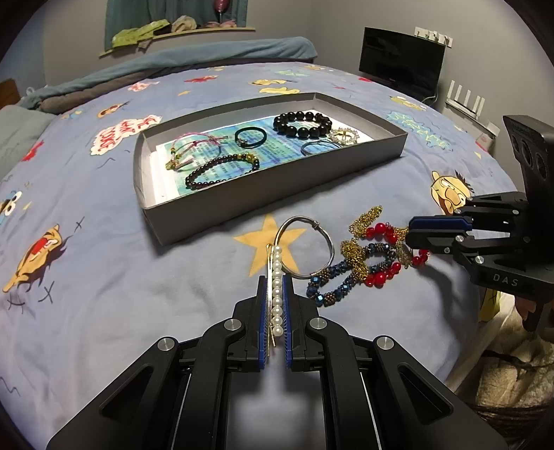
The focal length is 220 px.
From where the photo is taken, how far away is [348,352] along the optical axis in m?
0.062

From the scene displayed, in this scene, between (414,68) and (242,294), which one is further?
(414,68)

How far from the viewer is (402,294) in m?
0.139

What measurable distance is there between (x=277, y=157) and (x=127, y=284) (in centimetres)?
18.5

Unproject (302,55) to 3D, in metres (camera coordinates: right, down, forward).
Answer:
(0.156, -1.042, 1.024)

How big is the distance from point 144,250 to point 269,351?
0.374 feet

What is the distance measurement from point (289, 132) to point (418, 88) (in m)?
1.524

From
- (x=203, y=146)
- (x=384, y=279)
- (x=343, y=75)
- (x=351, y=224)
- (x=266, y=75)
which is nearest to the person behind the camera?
(x=384, y=279)

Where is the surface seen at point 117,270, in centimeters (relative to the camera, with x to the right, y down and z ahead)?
(-11.6, 3.3, 12.4)

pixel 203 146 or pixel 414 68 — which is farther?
pixel 414 68

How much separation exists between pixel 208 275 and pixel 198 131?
8.87 inches

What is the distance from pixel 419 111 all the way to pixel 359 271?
0.655 meters

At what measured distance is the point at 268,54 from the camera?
95.2 cm

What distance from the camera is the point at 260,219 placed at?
0.163m

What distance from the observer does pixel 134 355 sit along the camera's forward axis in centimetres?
9.0

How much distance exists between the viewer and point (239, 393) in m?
0.091

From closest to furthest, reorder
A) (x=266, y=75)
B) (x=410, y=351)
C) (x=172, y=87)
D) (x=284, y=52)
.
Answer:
(x=410, y=351) < (x=172, y=87) < (x=266, y=75) < (x=284, y=52)

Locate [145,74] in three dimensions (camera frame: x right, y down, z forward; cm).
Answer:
(-65.9, -76.5, 74.3)

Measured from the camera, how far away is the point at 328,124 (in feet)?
0.902

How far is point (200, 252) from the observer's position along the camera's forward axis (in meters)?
0.142

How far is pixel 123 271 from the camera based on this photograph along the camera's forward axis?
0.125m

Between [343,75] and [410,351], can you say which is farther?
[343,75]

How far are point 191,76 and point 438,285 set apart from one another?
991 millimetres
